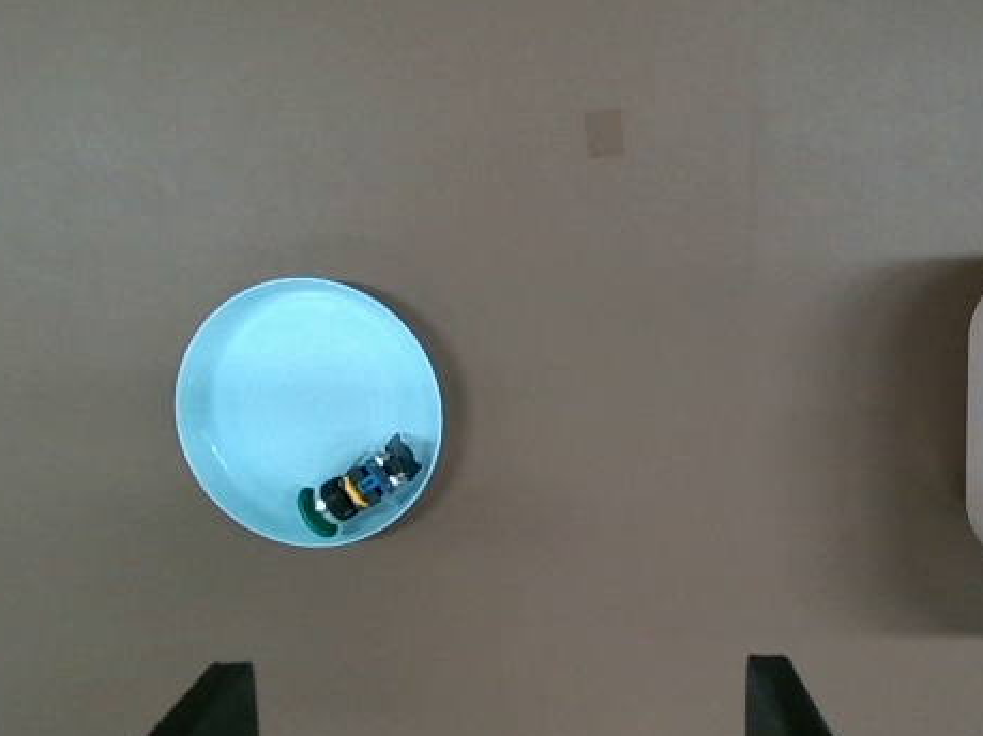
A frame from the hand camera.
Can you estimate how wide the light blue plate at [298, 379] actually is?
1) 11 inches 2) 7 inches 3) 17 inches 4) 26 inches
2) 7 inches
